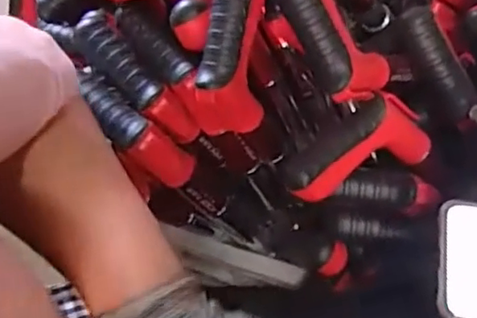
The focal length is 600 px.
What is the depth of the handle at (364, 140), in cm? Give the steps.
Endpoints: (292, 194), (416, 115)
Real size ≈ 11.9 cm
Size in the image = √((416 - 292)² + (194 - 115)²) = 147 px
Distance = focal length × real size / size in the image = 600 × 11.9 / 147 = 48.6 cm
